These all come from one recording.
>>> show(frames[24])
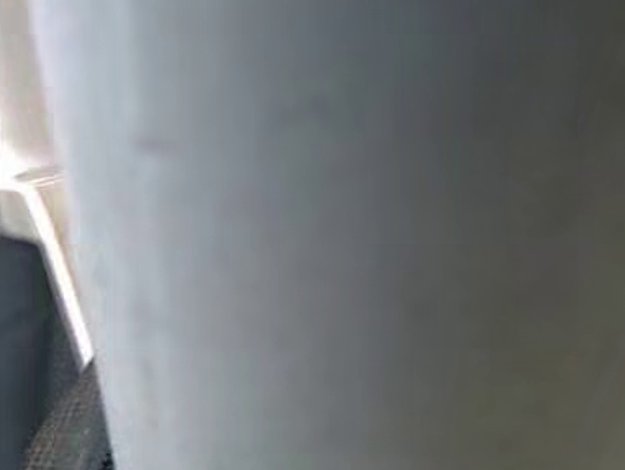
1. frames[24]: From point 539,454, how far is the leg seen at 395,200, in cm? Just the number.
2.5
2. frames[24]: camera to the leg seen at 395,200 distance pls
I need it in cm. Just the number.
4.4
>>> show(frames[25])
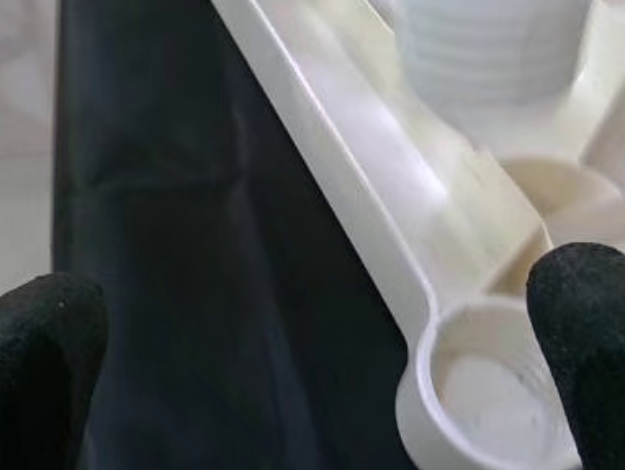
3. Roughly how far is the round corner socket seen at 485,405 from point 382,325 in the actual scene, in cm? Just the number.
3.5
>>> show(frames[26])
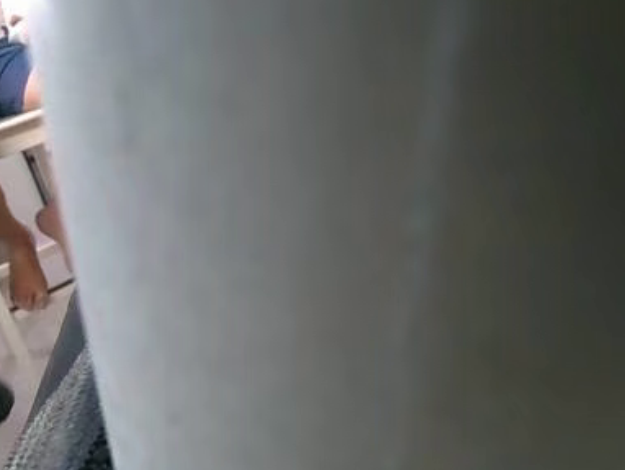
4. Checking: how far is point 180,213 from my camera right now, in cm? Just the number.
4.8
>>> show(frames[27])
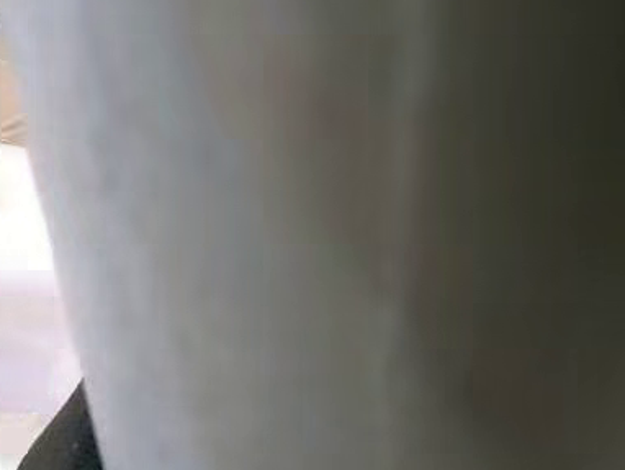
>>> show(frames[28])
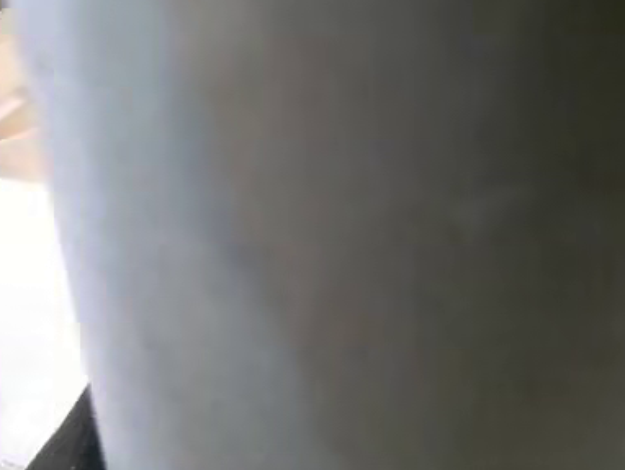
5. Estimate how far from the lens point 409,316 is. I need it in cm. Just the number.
5.0
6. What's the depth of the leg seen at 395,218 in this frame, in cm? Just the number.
4.6
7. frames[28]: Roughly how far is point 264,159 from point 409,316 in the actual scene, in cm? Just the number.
1.6
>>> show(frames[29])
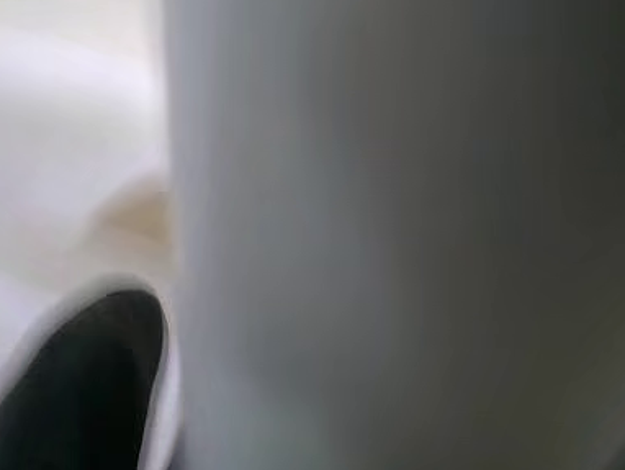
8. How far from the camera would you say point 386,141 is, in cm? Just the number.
6.7
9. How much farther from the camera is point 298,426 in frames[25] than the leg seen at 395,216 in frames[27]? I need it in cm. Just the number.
11.2
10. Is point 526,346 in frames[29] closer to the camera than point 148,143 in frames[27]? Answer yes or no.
no
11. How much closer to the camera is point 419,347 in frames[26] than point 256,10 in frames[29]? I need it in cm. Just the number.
2.4
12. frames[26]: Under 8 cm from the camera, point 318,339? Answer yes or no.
yes
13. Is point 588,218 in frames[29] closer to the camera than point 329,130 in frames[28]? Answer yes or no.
no
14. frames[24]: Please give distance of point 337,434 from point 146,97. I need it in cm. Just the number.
2.9
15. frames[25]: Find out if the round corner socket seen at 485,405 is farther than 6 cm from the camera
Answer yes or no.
yes
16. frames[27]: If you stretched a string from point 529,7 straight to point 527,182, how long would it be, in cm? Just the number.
1.1
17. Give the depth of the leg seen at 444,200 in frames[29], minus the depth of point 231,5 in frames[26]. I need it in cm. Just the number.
2.9
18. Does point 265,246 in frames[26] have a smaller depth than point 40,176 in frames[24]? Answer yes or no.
yes
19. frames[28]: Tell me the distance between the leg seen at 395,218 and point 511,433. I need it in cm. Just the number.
2.2
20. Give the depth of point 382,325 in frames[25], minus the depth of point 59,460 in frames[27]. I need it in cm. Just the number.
11.0
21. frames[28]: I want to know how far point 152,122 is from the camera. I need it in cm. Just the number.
4.5
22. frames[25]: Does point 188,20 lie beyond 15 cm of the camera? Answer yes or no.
yes
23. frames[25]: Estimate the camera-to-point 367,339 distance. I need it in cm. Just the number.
17.5
